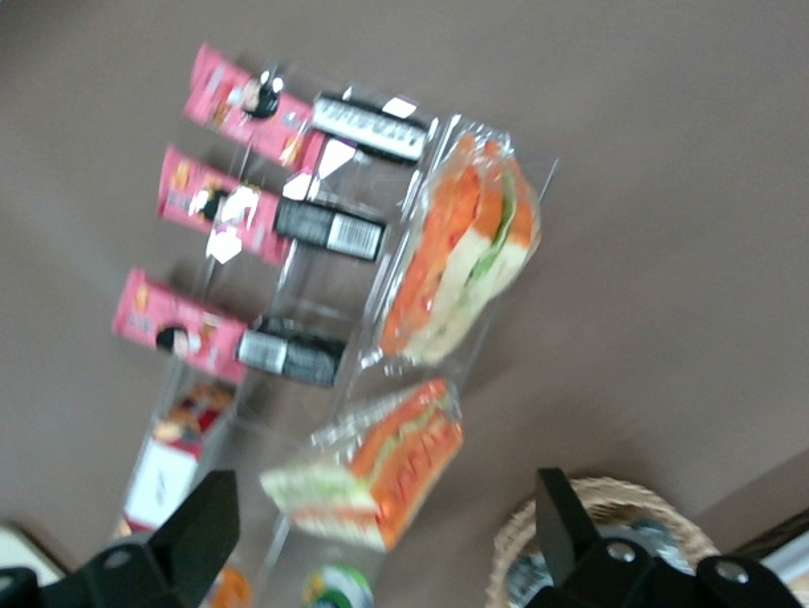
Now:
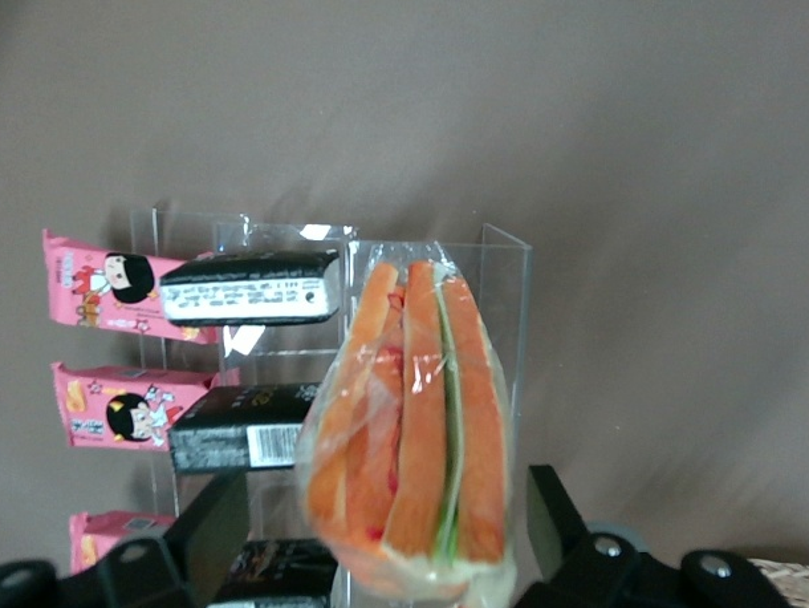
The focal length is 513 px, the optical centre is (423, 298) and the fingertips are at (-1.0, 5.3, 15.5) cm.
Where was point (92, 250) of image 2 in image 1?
[240, 69]
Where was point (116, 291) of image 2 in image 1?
[245, 107]
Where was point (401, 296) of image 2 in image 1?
[481, 152]
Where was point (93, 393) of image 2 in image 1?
[197, 175]
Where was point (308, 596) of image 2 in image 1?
[326, 353]
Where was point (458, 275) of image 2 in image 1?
[514, 157]
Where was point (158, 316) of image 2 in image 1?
[268, 136]
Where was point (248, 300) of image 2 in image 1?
[372, 129]
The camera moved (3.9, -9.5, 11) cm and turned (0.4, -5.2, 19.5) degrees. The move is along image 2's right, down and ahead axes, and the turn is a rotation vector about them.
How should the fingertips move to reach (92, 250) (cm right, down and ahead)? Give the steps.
Match in image 1: (240, 69)
Lens distortion: small
Corrected for the turn = (240, 69) rotated by (-0.4, 5.2, -19.5) degrees = (228, 145)
Disparity in x = 228 - 92 = 136 px
Pixels from centre = 228 - 423 = -195 px
Depth = (focal length × move right - pixels from centre × move ahead) / disparity = (513 × 3.9 - (-195) × 11) / 136 = (2000.7 - (-2145)) / 136 = 4145.7 / 136 = 30.5 cm
Right of the camera ≈ -20.0 cm
Down from the camera ≈ -2.9 cm
Offset = (right, down, depth) - fingertips = (-20.0, -2.9, 30.5) - (-1.0, 5.3, 15.5) = (-19.0, -8.2, 15.0) cm
Would the fingertips close on that exact spot? no
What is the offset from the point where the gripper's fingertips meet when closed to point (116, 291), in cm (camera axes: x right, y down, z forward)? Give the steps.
Match in image 1: (245, 107)
Lens distortion: small
Corrected for the turn = (245, 107) rotated by (-0.4, 5.2, -19.5) degrees = (245, 177)
Disparity in x = 245 - 116 = 129 px
Pixels from centre = 245 - 423 = -178 px
Depth = (focal length × move right - pixels from centre × move ahead) / disparity = (513 × 3.9 - (-178) × 11) / 129 = (2000.7 - (-1958)) / 129 = 3958.7 / 129 = 30.7 cm
Right of the camera ≈ -18.6 cm
Down from the camera ≈ -0.4 cm
Offset = (right, down, depth) - fingertips = (-18.6, -0.4, 30.7) - (-1.0, 5.3, 15.5) = (-17.6, -5.7, 15.2) cm
Would the fingertips close on that exact spot? no
